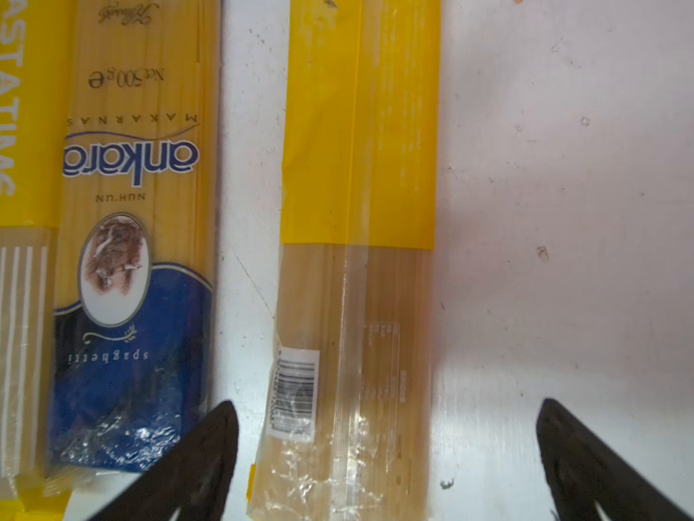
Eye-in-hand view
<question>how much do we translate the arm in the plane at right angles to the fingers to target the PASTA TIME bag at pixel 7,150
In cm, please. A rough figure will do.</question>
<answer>left: 20cm / up: 5cm</answer>
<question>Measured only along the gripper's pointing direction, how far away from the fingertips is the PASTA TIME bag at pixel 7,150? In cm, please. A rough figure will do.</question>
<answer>approximately 12cm</answer>
